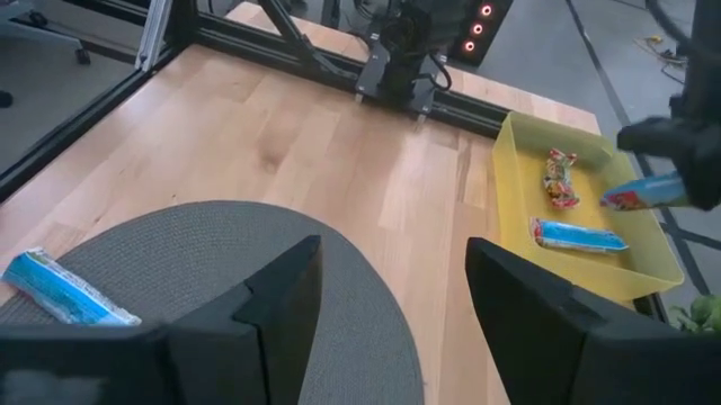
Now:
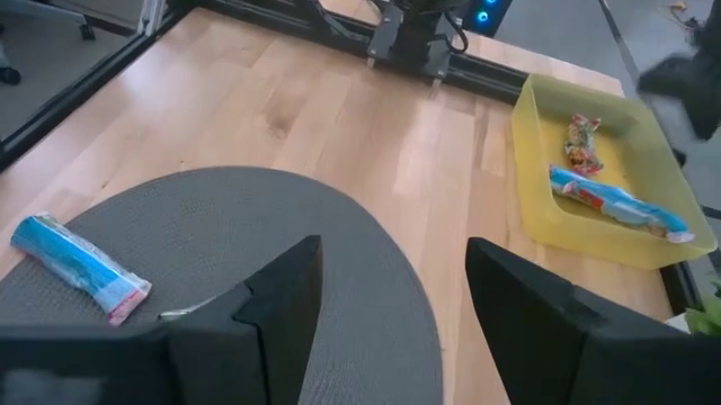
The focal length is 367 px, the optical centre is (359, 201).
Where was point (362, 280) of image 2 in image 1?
[347, 313]
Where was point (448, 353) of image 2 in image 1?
[431, 386]
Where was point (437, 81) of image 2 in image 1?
[422, 116]
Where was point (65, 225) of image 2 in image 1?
[58, 261]
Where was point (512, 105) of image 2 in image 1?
[493, 139]
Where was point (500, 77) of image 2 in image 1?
[482, 112]
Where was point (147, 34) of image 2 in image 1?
[143, 69]
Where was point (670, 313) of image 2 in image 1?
hidden
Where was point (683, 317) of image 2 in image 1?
hidden
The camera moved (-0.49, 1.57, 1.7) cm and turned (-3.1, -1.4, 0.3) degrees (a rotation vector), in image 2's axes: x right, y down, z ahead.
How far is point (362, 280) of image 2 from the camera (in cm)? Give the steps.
In image 1: (347, 313)
Lens distortion: small
Without the rotation = (347, 313) rotated by (3.1, 1.4, -0.3) degrees = (357, 292)
Shift in y = 292 − 280 = 12 px
Pixels from centre = 292 − 201 = 91 px
Depth = (focal length × move down − pixels from centre × move ahead) / shift = (367 × 1.57 − 91 × 1.7) / 12 = (576.19 − 154.7) / 12 = 421.49 / 12 = 35.1 cm
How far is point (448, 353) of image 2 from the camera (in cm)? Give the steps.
In image 1: (431, 386)
Lens distortion: small
Without the rotation = (431, 386) rotated by (3.1, 1.4, -0.3) degrees = (439, 362)
Shift in x = 439 − 448 = -9 px, too small to triangulate
Depth by eye ≈ 32.8 cm
